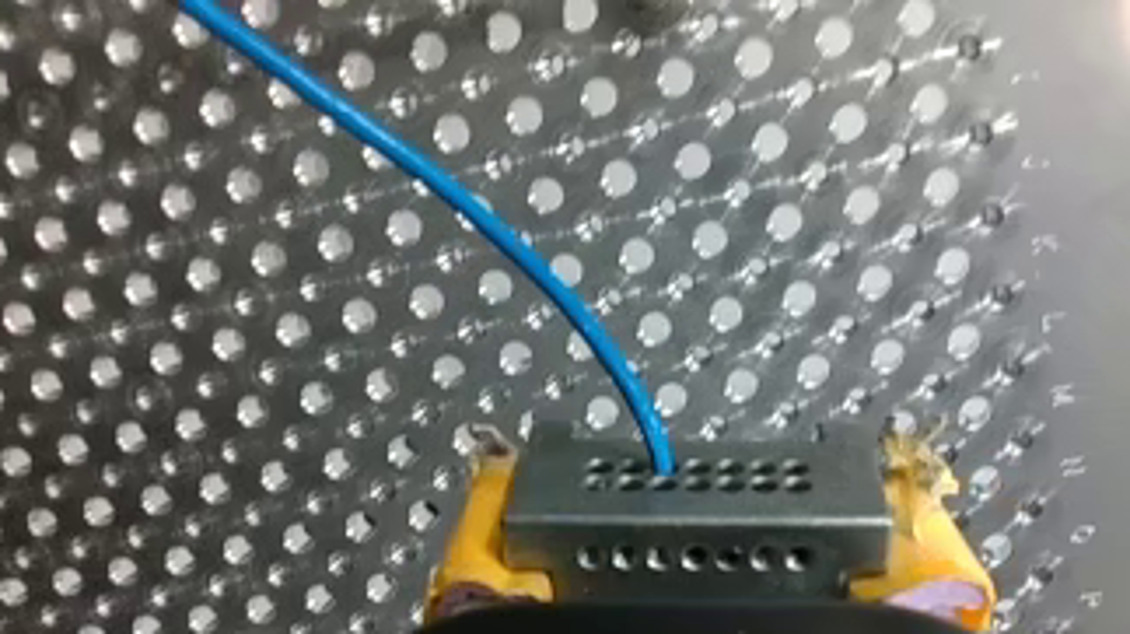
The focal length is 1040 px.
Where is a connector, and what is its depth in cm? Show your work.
Pixel: (690, 534)
Edges: (509, 512), (890, 516)
Apparent size = sqrt((890 - 509)**2 + (516 - 512)**2) = 381 px
Physical size ~ 4.3 cm
Distance = focal length * physical size / apparent size = 1040 * 4.3 / 381 = 11.7 cm
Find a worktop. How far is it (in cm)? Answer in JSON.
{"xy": [218, 527], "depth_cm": 32.0}
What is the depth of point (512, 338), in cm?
29.2
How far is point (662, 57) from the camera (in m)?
0.265
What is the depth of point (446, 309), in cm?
29.1
